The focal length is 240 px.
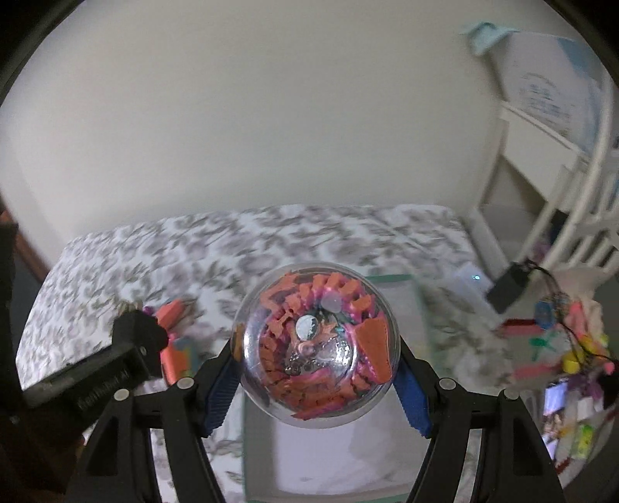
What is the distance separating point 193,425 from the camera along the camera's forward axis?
0.054 metres

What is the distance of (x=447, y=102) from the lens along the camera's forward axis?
30.5 cm

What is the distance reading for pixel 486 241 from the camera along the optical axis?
417 mm

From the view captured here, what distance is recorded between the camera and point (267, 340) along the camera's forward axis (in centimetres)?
9.0

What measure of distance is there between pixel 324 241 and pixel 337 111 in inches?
9.44

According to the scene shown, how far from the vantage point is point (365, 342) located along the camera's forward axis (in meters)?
0.080

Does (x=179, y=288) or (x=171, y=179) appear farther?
(x=171, y=179)

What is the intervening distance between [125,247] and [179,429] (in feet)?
1.970

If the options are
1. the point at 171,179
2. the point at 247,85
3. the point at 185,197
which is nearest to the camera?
the point at 247,85

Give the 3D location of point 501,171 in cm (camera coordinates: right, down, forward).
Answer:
(43.6, -23.6, 38.9)

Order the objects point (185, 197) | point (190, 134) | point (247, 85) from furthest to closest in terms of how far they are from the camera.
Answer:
point (185, 197) → point (190, 134) → point (247, 85)

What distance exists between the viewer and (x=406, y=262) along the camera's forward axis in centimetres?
37.2

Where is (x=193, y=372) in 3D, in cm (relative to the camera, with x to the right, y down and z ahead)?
(-15.8, 13.1, 26.5)

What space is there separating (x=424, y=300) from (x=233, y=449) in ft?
1.085

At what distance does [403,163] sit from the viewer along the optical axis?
414mm

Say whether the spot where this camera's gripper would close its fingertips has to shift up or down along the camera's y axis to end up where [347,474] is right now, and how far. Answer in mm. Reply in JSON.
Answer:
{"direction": "down", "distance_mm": 188}

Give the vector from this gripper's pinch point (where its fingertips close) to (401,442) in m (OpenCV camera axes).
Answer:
(0.100, 0.158, 0.081)

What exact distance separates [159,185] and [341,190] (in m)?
0.428

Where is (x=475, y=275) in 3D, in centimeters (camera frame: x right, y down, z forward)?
(25.2, 0.4, 31.1)

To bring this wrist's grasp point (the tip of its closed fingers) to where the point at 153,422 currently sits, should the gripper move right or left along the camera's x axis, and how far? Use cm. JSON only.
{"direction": "left", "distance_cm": 5.7}

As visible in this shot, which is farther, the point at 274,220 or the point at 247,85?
the point at 274,220

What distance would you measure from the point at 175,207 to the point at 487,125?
0.730 meters

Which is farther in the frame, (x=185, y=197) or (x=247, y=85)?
(x=185, y=197)

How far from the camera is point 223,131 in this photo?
376 millimetres

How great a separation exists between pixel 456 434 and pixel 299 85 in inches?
18.04

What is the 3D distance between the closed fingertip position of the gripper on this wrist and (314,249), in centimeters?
27.9

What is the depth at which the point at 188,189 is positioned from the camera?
1.524 ft
